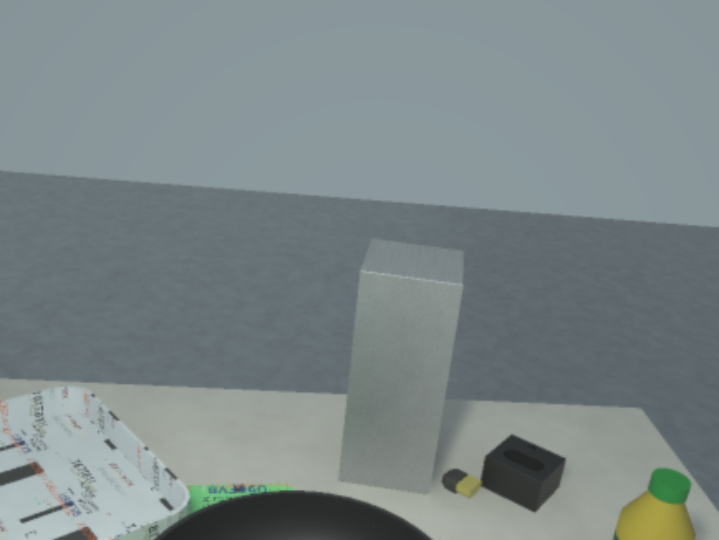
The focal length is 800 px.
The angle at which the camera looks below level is 21°.
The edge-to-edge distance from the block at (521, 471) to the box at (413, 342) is 52 millimeters.
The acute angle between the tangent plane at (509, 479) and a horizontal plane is 89°.
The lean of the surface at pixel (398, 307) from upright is 0°.
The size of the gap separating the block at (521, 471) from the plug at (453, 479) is 10 millimeters.
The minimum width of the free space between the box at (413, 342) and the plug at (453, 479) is 12 millimeters.
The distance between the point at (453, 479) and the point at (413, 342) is 165 millimeters.
